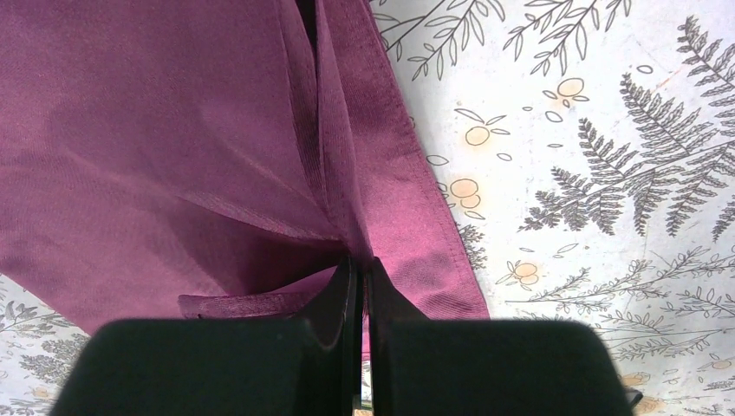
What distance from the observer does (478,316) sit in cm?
20.3

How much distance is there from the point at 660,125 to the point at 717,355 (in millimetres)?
171

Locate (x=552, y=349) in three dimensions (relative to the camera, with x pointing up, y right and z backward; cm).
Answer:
(-1.2, 1.6, -3.2)

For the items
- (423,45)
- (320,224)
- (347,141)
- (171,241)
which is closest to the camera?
(423,45)

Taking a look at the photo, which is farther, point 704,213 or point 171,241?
point 171,241

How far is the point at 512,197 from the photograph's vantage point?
15.5 centimetres

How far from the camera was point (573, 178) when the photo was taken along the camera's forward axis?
0.481 ft

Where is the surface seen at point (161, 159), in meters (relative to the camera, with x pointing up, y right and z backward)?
(0.022, -0.088, -0.157)

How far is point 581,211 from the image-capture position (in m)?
0.156

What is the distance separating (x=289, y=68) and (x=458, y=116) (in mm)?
62

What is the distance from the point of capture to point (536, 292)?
0.627ft

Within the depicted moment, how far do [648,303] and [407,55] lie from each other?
17.8cm

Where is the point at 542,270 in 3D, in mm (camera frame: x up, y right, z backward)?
(-29, 84, -181)

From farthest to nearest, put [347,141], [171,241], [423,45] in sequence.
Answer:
1. [171,241]
2. [347,141]
3. [423,45]

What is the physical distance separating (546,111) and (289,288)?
14.2 cm

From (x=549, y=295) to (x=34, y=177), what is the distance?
10.03 inches

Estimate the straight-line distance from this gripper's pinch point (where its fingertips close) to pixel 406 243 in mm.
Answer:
33

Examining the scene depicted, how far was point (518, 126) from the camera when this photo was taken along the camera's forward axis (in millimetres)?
135

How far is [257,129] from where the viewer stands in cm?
14.3

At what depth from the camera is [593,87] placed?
0.406 ft

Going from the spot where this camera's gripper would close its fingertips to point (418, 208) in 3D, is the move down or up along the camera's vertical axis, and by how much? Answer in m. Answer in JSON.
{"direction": "up", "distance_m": 0.020}

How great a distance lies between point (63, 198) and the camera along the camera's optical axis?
17.7 centimetres

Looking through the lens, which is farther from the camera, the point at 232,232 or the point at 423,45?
the point at 232,232

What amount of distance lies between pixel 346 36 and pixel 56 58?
4.12 inches

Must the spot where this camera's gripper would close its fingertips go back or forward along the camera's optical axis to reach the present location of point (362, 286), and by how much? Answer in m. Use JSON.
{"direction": "back", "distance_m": 0.036}

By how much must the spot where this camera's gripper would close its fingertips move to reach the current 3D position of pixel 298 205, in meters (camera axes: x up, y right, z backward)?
(0.021, -0.029, -0.015)

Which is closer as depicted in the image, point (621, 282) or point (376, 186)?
point (376, 186)
